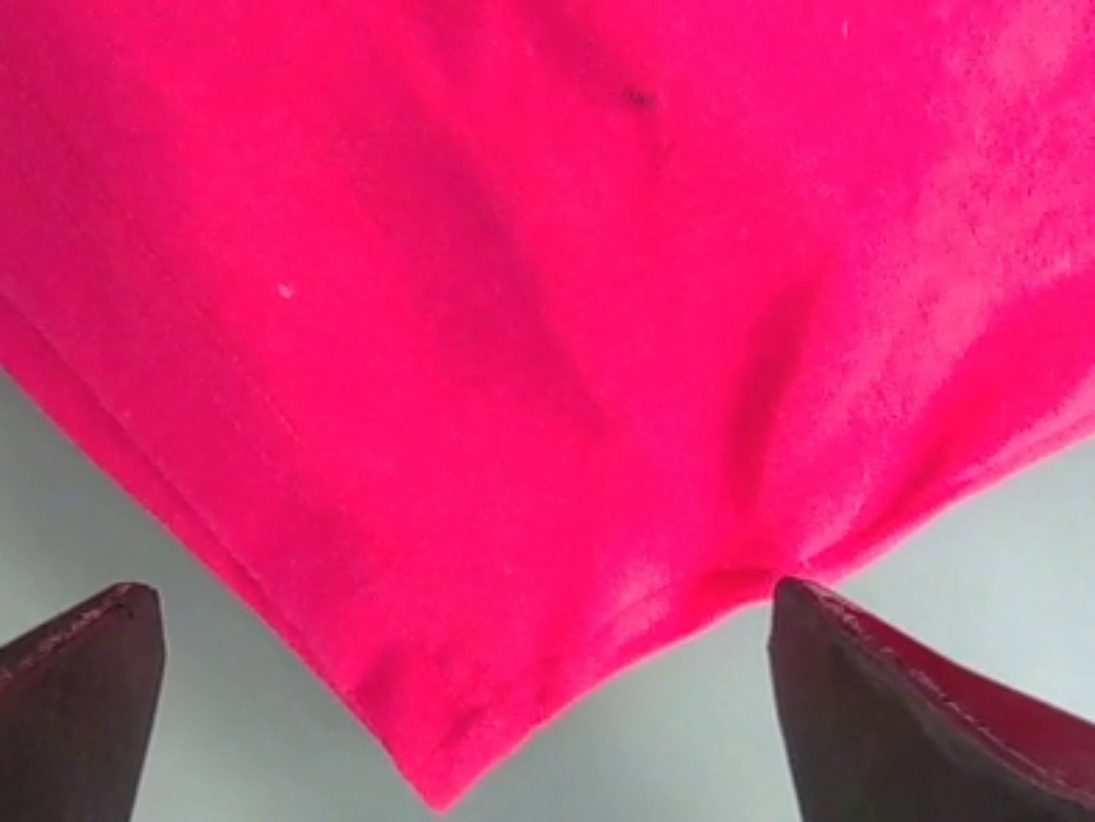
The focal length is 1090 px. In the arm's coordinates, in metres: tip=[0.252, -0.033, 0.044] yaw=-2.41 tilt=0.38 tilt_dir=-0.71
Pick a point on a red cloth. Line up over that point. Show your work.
Red cloth: pixel (541, 218)
Going straight down, the gripper lands at: (473, 501)
Gap right in the picture: about 0.010 m
Gap up in the picture: about 0.046 m
Picture right, in the arm's axes = (cos(yaw), sin(yaw)) = (cos(-2.41), sin(-2.41)) = (-0.744, -0.668)
Picture up, in the arm's axes = (-sin(yaw), cos(yaw)) = (0.668, -0.744)
Move = gap right * picture right + gap up * picture up = 0.010 * (-0.744, -0.668) + 0.046 * (0.668, -0.744) = (0.023, -0.041) m
Target = tip + move = (0.252, -0.033) + (0.023, -0.041) = (0.275, -0.074) m
Length of the move = sqrt(0.023^2 + (-0.041)^2) = 0.047 m
Lined up before moving (within 0.02 m)? 0.047 >= 0.02, so no
